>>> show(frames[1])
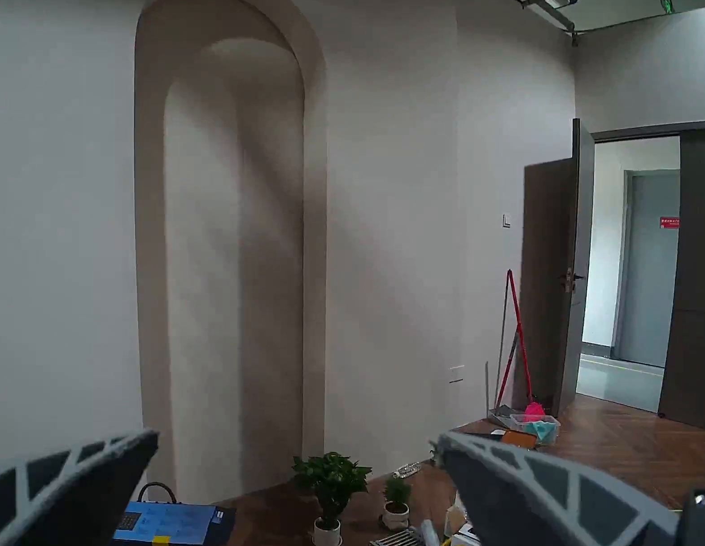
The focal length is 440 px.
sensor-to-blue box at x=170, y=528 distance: 1.02m
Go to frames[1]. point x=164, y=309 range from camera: 1.62m
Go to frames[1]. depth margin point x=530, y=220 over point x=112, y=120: 1.92m
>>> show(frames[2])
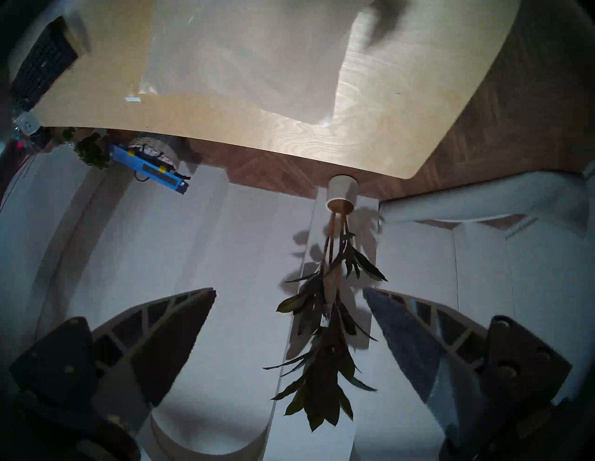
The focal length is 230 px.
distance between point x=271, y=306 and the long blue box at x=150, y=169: 1.23m
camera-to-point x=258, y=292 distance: 1.64m
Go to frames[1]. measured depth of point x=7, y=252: 1.13m
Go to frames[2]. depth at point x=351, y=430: 1.12m
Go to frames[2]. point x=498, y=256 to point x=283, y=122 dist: 2.18m
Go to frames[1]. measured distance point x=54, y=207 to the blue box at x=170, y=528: 1.01m
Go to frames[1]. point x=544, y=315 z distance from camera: 3.41m
